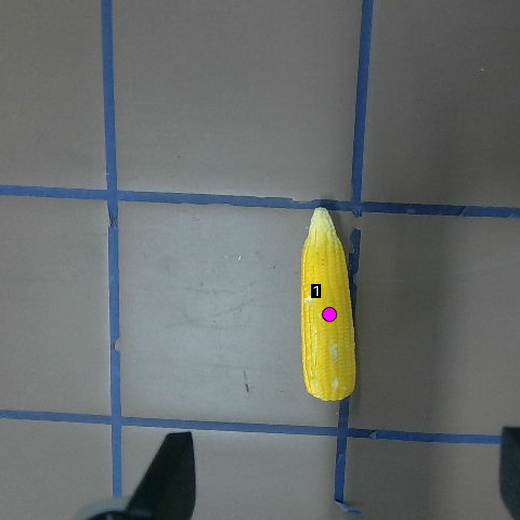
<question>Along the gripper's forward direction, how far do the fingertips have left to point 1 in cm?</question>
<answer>30 centimeters</answer>
